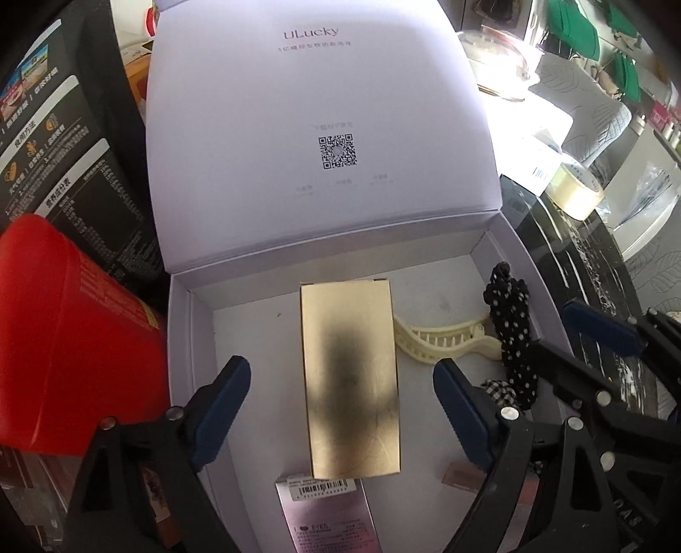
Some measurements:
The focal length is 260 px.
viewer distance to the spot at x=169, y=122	106 mm
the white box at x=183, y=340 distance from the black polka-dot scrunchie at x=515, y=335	203 mm
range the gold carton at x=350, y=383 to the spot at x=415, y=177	117 mm
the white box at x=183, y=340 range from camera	127 mm
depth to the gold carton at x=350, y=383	115 mm
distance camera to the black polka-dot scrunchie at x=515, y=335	139 mm
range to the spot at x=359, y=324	121 mm
